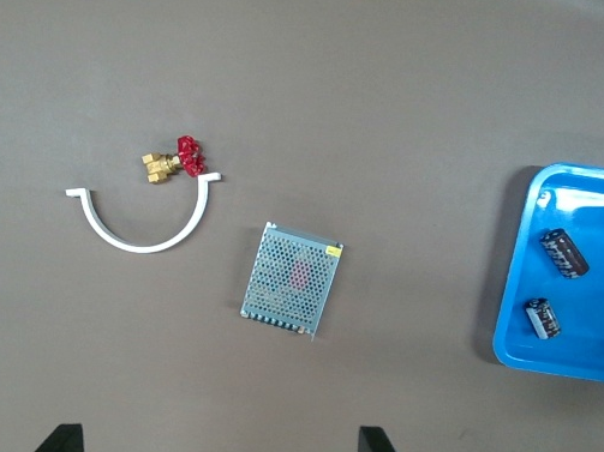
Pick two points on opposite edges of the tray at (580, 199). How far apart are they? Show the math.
Physical size ≈ 26.8 cm
Edges: (561, 164), (561, 374)
Apparent size = 374 - 164 = 210 px
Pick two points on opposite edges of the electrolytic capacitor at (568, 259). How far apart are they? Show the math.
Physical size ≈ 6.6 cm
Edges: (549, 231), (579, 276)
Apparent size = √((579 - 549)² + (276 - 231)²) = 54 px
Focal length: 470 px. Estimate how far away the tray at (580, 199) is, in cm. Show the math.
Distance = focal length · physical size / apparent size = 470 · 26.8 / 210 = 60.0 cm
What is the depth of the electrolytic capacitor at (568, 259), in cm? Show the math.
Distance = focal length · physical size / apparent size = 470 · 6.6 / 54 = 57.4 cm
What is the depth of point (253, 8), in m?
0.571
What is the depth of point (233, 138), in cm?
59.7
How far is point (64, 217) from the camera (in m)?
0.621
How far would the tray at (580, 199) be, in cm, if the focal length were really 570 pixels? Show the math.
Distance = focal length · physical size / apparent size = 570 · 26.8 / 210 = 72.7 cm
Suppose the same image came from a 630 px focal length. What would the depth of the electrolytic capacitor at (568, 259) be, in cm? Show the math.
Distance = focal length · physical size / apparent size = 630 · 6.6 / 54 = 77.0 cm
